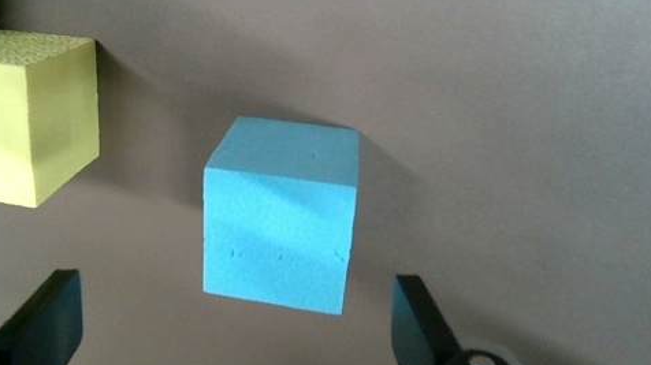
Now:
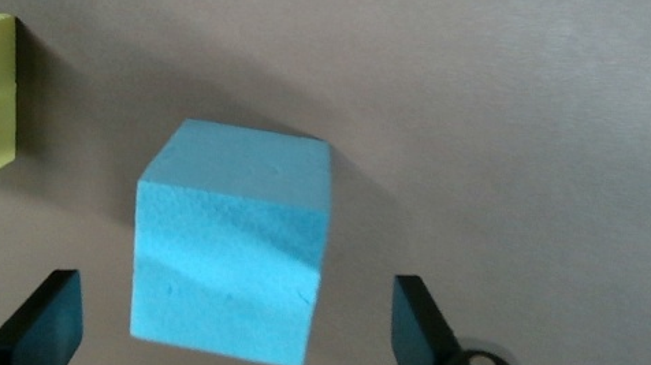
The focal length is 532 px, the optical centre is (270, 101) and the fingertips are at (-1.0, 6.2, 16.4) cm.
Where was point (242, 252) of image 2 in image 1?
[289, 221]
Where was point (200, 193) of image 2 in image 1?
[253, 175]
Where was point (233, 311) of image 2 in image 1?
[283, 268]
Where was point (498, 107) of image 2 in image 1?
[504, 93]
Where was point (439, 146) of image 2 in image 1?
[454, 130]
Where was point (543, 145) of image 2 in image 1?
[546, 125]
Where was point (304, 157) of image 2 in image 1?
[337, 144]
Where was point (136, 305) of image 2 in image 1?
[207, 266]
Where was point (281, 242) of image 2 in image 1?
[319, 212]
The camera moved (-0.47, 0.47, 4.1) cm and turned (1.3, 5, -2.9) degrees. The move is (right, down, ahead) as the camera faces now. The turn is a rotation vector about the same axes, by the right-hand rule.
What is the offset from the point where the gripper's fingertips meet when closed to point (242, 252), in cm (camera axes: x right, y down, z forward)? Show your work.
In image 1: (289, 221)
Lens distortion: small
With the camera's turn undone = (289, 221) rotated by (-1.3, -5, 2.9) degrees = (236, 234)
Shift in y = 234 - 252 = -18 px
Pixels from centre = 234 - 101 = 133 px
Depth = (focal length * move down - pixels from centre * move ahead) / shift = (532 * 0.47 - 133 * 4.1) / (-18) = (250.04 - 545.3) / (-18) = -295.26 / (-18) = 16.4 cm
Right of the camera = (x - centre x) * depth / focal length = (242 - 270) * 16.4 / 532 = -0.9 cm
Down from the camera = (y - centre y) * depth / focal length = (252 - 101) * 16.4 / 532 = 4.7 cm
Offset = (right, down, depth) - fingertips = (-0.9, 4.7, 16.4) - (-1.0, 6.2, 16.4) = (0.1, -1.5, 0.0) cm
Between the fingers? maybe
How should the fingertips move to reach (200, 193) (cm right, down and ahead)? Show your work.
In image 1: (253, 175)
Lens distortion: small
With the camera's turn undone = (253, 175) rotated by (-1.3, -5, 2.9) degrees = (202, 186)
Shift in y = 186 - 193 = -7 px, too small to triangulate
Depth by eye ≈ 16.0 cm
Right of the camera = (x - centre x) * depth / focal length = (200 - 270) * 16.0 / 532 = -2.1 cm
Down from the camera = (y - centre y) * depth / focal length = (193 - 101) * 16.0 / 532 = 2.8 cm
Offset = (right, down, depth) - fingertips = (-2.1, 2.8, 16.0) - (-1.0, 6.2, 16.4) = (-1.1, -3.4, -0.4) cm
Between the fingers? no
